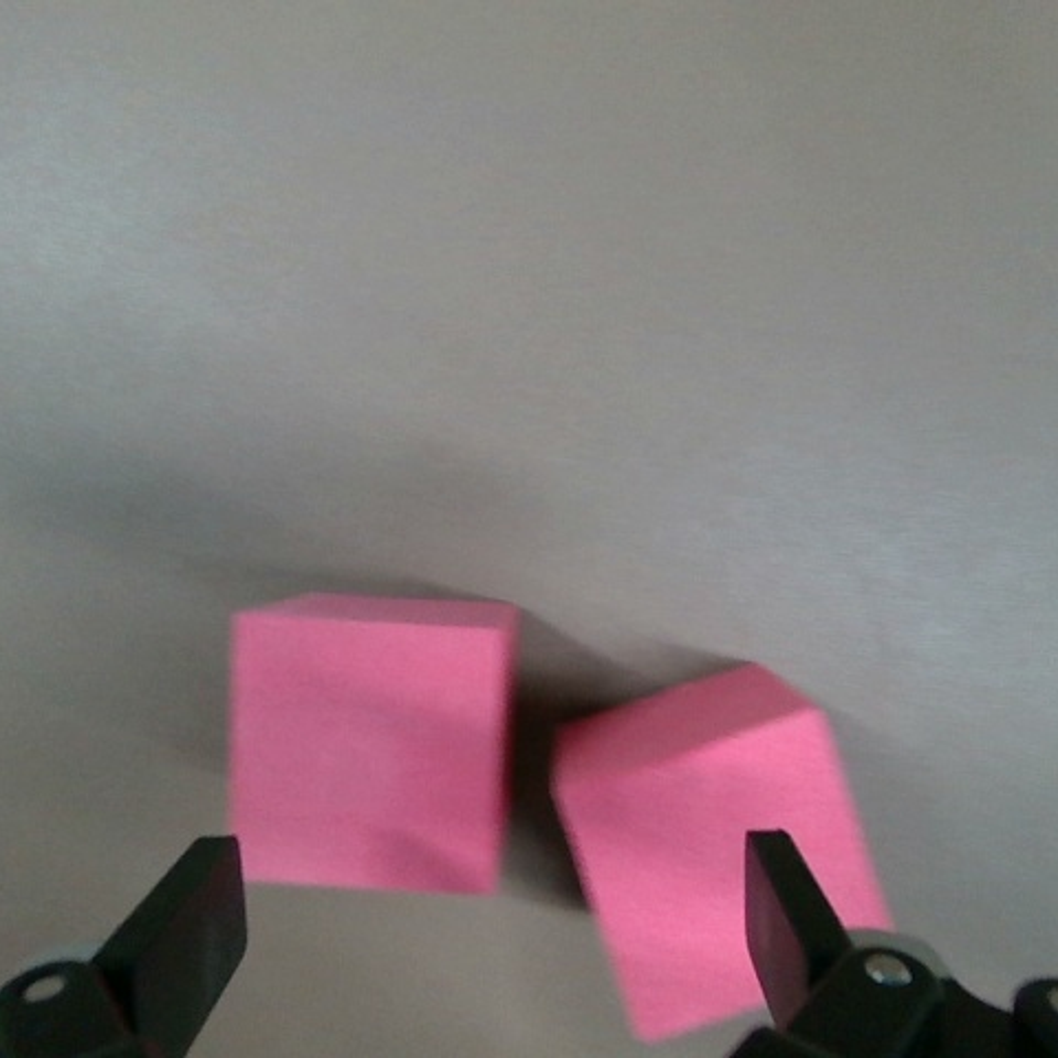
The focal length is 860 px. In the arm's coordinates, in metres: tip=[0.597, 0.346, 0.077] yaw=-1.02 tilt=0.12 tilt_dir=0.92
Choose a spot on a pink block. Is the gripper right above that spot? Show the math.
Pink block: at (662, 783)
Spot straight below the gripper: (505, 806)
Offset right in the picture ≈ 0.035 m
Offset up in the picture ≈ 0.005 m
Picture right, in the arm's axes = (cos(yaw), sin(yaw)) = (cos(-1.02), sin(-1.02)) = (0.523, -0.852)
Picture up, in the arm's axes = (-sin(yaw), cos(yaw)) = (0.852, 0.523)
Move = offset right × picture right + offset up × picture up = 0.035 × (0.523, -0.852) + 0.005 × (0.852, 0.523) = (0.023, -0.027) m
New position = tip + move = (0.597, 0.346) + (0.023, -0.027) = (0.620, 0.319) m
Length of the move = √(0.023² + (-0.027)²) = 0.035 m
Lined up (within 0.02 m)? 0.035 ≥ 0.02, so no
